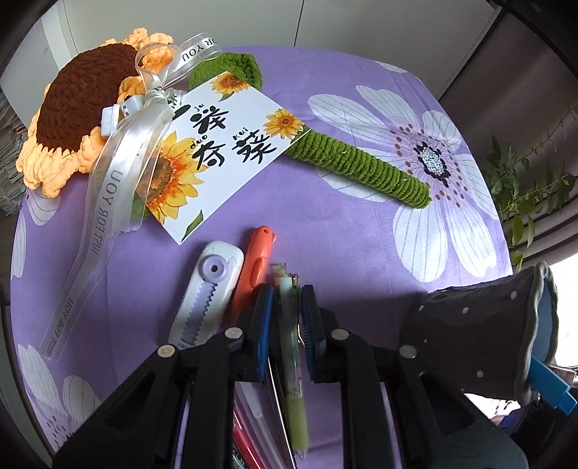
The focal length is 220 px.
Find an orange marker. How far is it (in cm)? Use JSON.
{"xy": [254, 260], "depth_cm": 12.1}
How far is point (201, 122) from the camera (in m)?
0.122
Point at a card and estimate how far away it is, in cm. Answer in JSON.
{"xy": [224, 148], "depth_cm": 12.2}
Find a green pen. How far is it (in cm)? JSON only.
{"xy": [295, 414], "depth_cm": 9.8}
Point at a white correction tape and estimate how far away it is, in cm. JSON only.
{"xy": [205, 295], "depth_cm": 10.8}
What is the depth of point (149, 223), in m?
0.127
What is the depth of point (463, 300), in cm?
9.1
